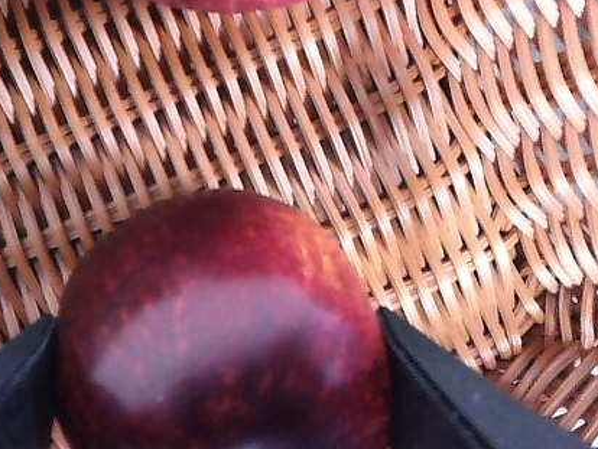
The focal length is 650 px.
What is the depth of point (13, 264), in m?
0.16
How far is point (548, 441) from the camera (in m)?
0.08
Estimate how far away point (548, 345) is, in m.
0.16
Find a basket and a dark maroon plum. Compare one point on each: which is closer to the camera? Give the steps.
Basket: at (461, 106), depth ≈ 15.7 cm
Dark maroon plum: at (224, 380), depth ≈ 9.2 cm
Compare the depths: 9.2 < 15.7
Closer: dark maroon plum
